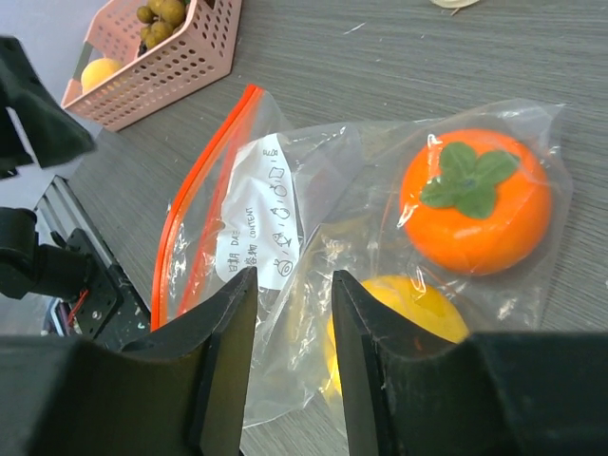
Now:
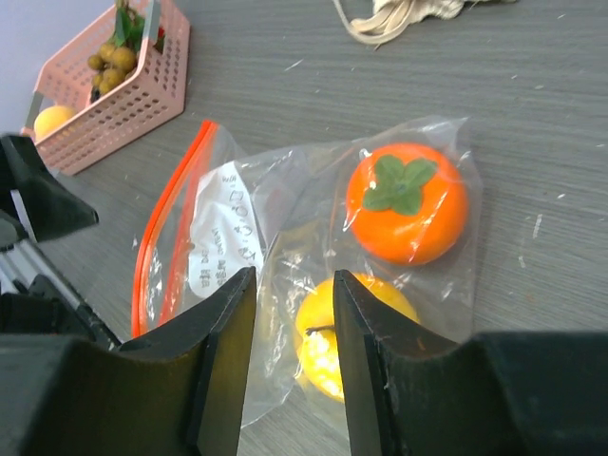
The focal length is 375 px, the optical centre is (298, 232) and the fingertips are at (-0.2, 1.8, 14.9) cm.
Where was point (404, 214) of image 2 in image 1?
[470, 216]
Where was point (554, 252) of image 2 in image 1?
out of view
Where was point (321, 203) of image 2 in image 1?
[374, 194]
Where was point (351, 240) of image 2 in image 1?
[404, 240]
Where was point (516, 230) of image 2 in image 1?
[605, 247]
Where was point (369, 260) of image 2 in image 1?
[420, 265]
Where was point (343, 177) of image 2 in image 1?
[404, 164]
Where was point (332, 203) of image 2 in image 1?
[388, 196]
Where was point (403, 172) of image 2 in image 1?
[474, 165]
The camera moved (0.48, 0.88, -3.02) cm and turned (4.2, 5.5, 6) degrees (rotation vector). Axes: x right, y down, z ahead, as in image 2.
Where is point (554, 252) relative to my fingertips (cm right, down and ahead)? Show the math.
In image 1: out of view, so can't triangulate
Depth ~ 23.6 cm
Right of the camera ~ 16.3 cm
Down from the camera ~ 1.3 cm
From the fingertips = (right, down, depth) - fingertips = (16.3, 1.3, 23.6) - (-0.2, 1.8, 14.9) = (16.5, -0.5, 8.7) cm
If I closed now, would that point be between the fingertips? no
